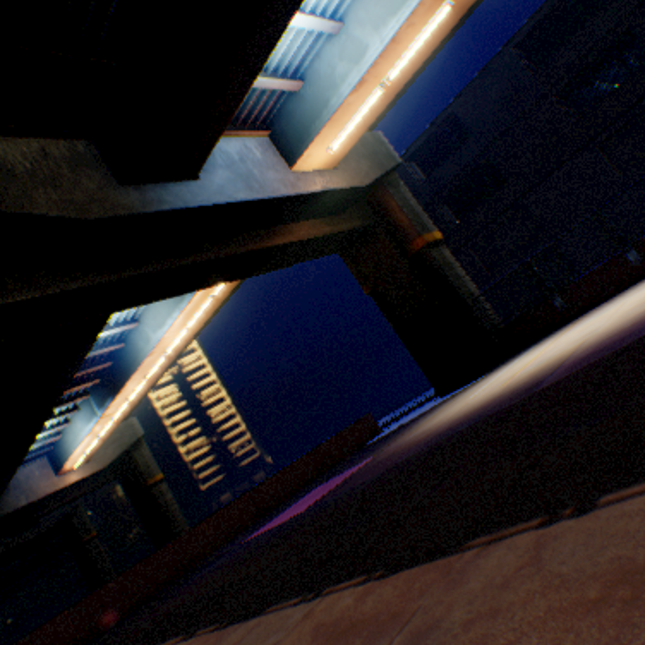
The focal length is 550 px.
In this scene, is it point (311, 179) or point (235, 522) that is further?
point (235, 522)

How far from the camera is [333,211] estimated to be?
57.5 ft

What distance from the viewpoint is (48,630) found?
12888mm

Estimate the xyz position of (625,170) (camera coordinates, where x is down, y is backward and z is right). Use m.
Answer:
(-6.63, -24.21, 13.06)

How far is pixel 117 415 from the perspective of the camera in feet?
90.5

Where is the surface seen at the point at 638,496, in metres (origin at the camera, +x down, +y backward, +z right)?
(0.82, -2.68, 1.49)

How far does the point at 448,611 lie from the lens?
2739mm

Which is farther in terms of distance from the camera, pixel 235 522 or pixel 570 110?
pixel 570 110

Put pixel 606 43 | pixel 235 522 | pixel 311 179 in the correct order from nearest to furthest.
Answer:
pixel 311 179 < pixel 235 522 < pixel 606 43

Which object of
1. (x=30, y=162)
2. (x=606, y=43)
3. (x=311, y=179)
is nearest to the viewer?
(x=30, y=162)

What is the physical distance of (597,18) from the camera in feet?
75.8

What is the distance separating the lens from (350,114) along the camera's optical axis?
1438 centimetres

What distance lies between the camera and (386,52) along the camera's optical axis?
1278 centimetres

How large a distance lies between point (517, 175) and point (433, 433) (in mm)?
19984

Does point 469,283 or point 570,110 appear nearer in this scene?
point 469,283

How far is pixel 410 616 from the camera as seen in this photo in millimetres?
2957

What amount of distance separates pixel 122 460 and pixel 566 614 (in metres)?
37.9

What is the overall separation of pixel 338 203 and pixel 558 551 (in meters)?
15.3

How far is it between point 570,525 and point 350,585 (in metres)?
1.95

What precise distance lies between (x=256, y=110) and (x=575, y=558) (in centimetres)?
1399

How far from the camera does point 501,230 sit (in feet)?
92.6

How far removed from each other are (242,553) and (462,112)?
2406 cm

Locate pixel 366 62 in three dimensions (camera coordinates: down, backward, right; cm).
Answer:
(-620, -1294, 101)
